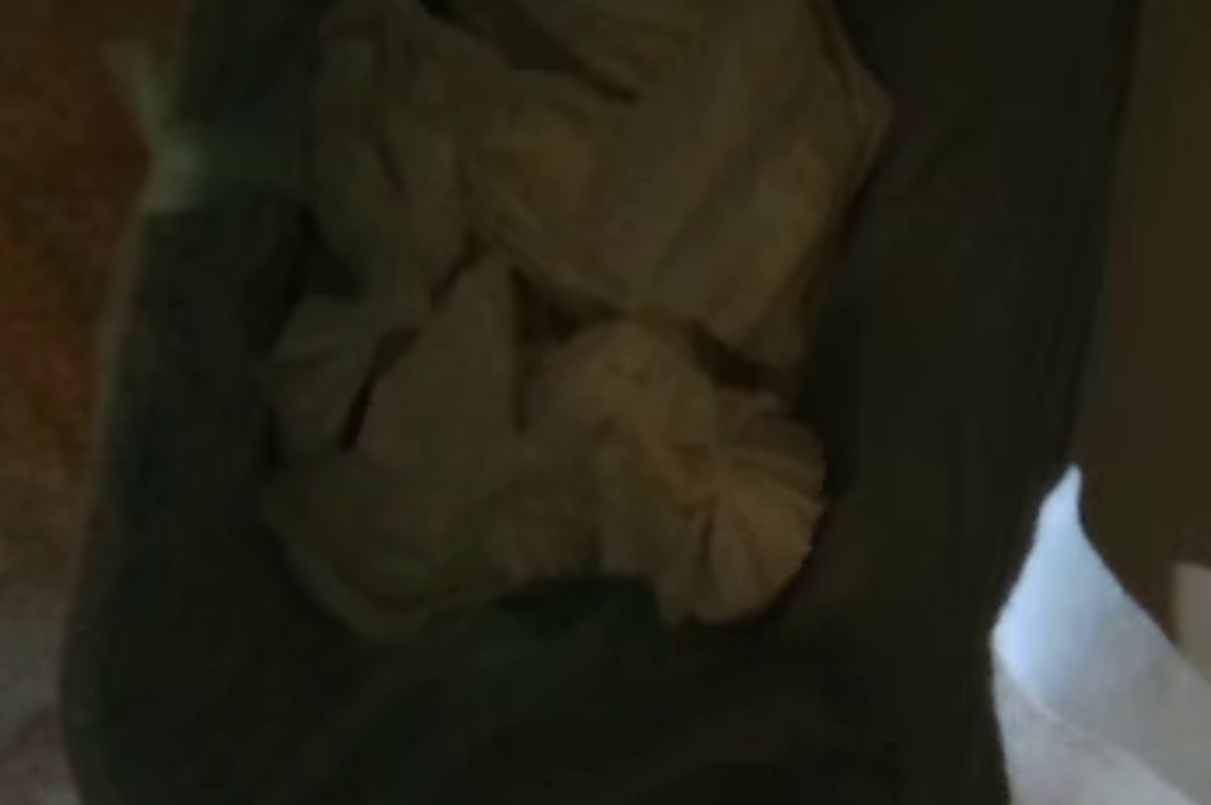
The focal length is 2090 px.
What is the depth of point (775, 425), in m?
0.775
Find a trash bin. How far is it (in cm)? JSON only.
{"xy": [558, 775], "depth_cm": 64.5}
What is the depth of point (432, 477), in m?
0.789
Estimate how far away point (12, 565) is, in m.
0.902
